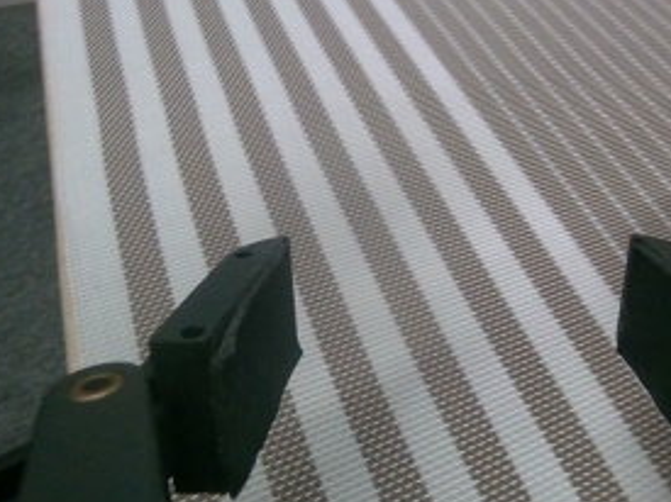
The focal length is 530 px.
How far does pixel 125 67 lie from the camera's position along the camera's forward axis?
0.222 meters

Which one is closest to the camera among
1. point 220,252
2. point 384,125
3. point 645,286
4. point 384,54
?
point 645,286

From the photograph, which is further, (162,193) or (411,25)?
(411,25)

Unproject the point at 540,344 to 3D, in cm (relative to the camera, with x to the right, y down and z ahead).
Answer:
(6.0, 2.8, 15.0)

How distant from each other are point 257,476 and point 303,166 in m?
0.103

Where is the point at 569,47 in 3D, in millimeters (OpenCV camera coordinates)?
(109, -96, 232)

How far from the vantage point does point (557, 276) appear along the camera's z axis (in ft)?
0.533

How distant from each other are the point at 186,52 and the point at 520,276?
0.539 ft

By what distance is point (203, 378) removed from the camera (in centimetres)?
7.0

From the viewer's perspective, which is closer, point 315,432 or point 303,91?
point 315,432

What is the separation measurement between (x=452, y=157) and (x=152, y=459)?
0.159 m

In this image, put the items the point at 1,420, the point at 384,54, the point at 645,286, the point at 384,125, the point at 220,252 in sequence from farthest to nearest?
the point at 1,420, the point at 384,54, the point at 384,125, the point at 220,252, the point at 645,286

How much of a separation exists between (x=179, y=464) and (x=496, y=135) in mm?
168

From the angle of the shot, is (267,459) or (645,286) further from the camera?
(267,459)

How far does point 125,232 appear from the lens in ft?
0.577

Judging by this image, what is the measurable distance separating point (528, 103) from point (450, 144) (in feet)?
0.144

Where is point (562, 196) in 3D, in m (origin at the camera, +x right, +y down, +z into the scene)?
(0.082, -0.020, 0.181)

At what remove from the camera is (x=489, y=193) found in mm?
183

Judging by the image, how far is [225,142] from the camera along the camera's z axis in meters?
0.198

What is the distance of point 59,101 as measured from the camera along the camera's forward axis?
211mm

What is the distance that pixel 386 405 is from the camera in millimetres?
142

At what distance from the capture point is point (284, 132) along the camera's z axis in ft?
0.658

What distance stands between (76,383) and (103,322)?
0.307 ft
